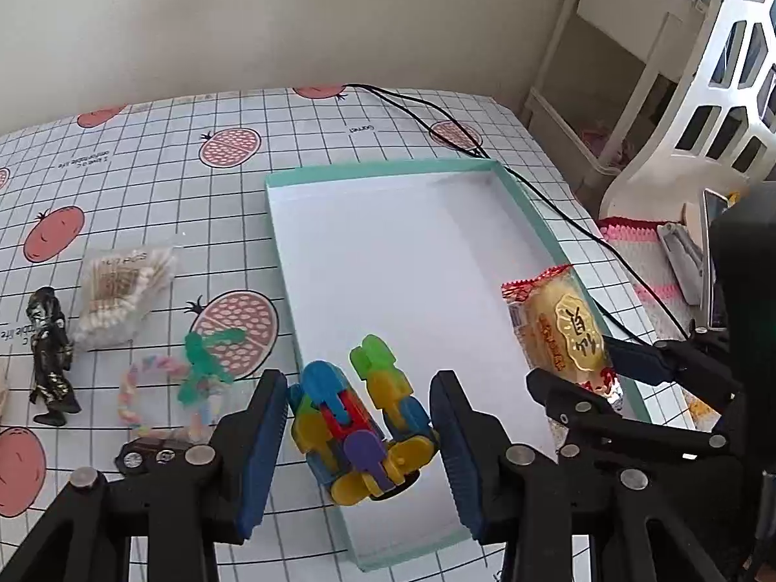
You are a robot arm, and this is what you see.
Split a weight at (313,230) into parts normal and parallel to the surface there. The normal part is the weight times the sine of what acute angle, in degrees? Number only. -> 90
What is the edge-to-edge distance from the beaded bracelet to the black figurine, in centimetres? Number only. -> 2.7
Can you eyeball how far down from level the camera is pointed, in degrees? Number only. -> 54
